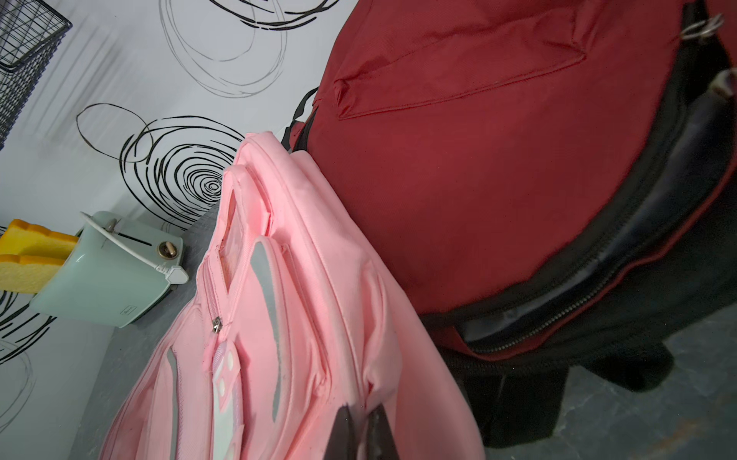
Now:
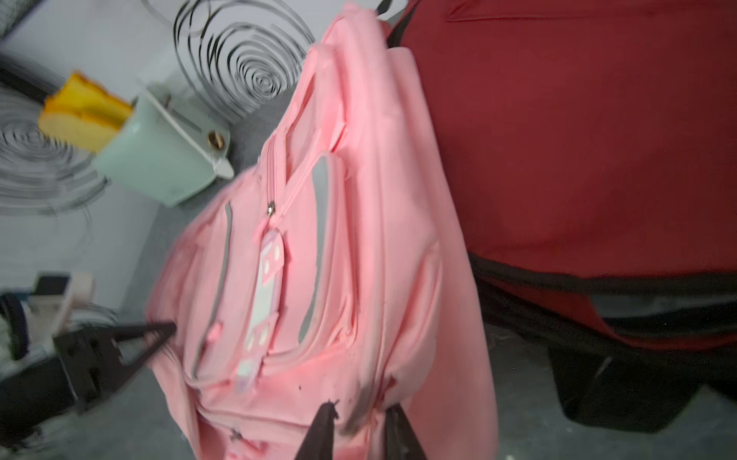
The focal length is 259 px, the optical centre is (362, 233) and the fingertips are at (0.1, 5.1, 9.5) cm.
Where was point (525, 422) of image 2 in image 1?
out of view
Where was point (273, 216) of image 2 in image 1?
[221, 330]
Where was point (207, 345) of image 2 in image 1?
out of view
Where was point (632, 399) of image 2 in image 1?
[527, 409]
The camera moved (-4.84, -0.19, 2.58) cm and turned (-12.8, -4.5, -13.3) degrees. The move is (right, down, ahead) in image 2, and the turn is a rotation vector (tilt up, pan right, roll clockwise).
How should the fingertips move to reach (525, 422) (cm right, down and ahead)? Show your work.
Match in image 1: out of view, so can't triangulate
Estimated depth ~ 17.1 cm
Right of the camera ~ 10.8 cm
Down from the camera ~ 11.7 cm
Offset = (right, down, depth) - fingertips = (10.8, 11.7, 17.1) - (0.1, 5.1, 9.5) = (10.7, 6.6, 7.6) cm
Between the fingers? no
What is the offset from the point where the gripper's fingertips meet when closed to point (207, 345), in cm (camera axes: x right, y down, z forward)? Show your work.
Match in image 1: out of view, so can't triangulate
Estimated depth ~ 27.4 cm
Right of the camera ~ -16.5 cm
Down from the camera ~ 11.1 cm
Offset = (right, down, depth) - fingertips = (-16.5, 11.1, 27.4) - (0.1, 5.1, 9.5) = (-16.6, 6.0, 17.9) cm
Between the fingers? no
